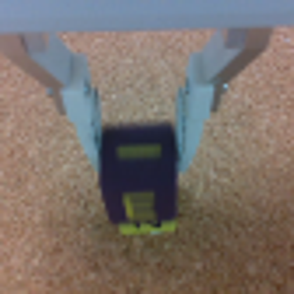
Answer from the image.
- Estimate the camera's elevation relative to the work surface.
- 216 mm
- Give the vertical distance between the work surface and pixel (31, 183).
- 0 mm
